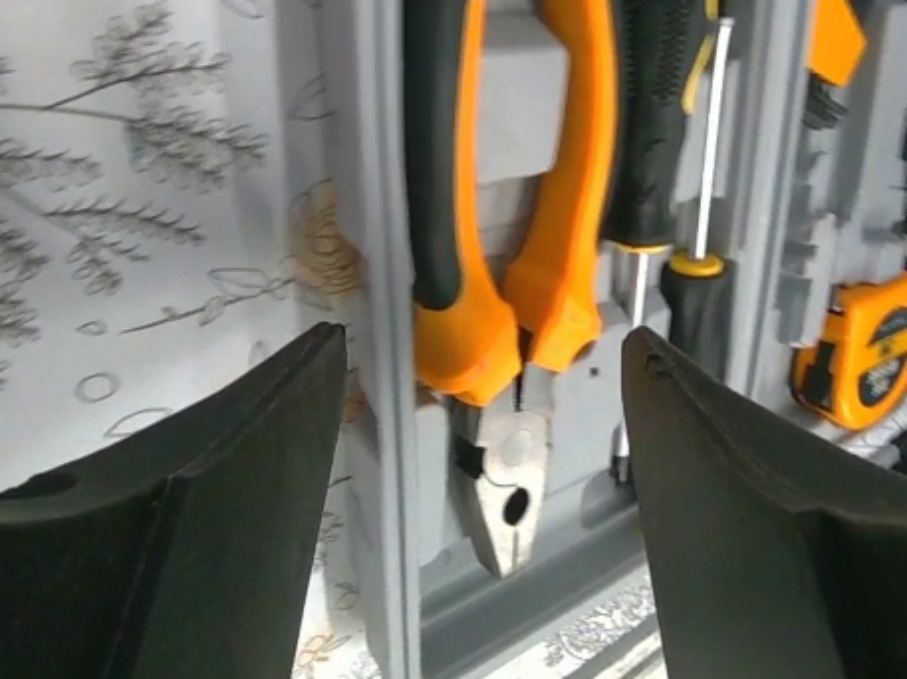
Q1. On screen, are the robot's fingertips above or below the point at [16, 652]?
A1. The robot's fingertips appear above the point at [16, 652] in the picture.

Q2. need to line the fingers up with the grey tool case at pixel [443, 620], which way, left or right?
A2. Left, judging by the image.

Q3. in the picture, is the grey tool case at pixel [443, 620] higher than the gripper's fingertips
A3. No.

